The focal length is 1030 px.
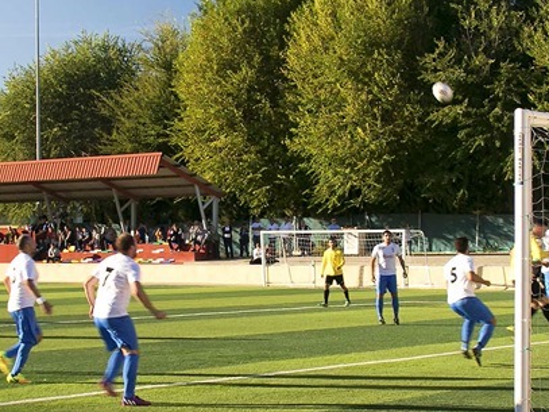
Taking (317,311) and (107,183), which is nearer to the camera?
(317,311)

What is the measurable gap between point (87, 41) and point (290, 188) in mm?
23837

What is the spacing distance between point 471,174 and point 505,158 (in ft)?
8.40

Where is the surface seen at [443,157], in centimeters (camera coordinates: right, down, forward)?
(819, -236, 4994)

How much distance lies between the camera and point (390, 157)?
1931 inches

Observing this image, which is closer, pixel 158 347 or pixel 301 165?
pixel 158 347

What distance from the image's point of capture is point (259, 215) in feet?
189

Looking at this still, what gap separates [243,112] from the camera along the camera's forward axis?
5516 centimetres

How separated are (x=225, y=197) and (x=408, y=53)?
14.9 meters

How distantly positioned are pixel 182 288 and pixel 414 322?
18.7 meters

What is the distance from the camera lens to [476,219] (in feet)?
171

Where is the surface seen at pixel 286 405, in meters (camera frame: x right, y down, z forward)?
(0.13, 2.15, 11.03)

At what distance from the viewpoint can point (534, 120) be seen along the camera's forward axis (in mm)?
9300

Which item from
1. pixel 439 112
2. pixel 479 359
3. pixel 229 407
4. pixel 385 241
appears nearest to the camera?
pixel 229 407

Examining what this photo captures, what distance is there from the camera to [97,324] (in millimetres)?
11090

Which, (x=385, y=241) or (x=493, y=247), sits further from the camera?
(x=493, y=247)

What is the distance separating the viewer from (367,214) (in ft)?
181

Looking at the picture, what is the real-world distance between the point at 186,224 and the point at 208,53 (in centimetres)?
974

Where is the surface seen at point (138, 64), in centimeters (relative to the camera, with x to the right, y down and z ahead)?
(-938, -975, 7066)

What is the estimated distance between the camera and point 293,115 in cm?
5323

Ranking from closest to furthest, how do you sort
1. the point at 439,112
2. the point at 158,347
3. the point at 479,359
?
the point at 479,359
the point at 158,347
the point at 439,112

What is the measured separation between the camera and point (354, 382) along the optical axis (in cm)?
1255

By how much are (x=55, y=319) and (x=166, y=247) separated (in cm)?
2361
